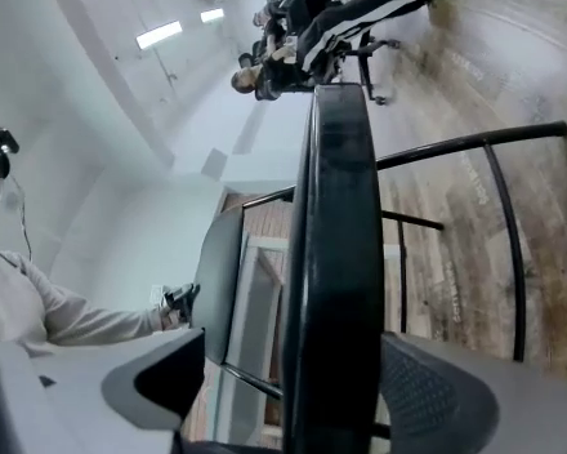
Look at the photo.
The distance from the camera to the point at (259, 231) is 1.94 metres.
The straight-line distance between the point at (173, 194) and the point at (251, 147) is 1.26 metres.
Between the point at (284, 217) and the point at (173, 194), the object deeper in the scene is the point at (173, 194).
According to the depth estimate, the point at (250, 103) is 3.16 metres from the camera.
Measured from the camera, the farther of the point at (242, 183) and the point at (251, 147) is the point at (251, 147).
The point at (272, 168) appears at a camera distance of 2.08 metres.
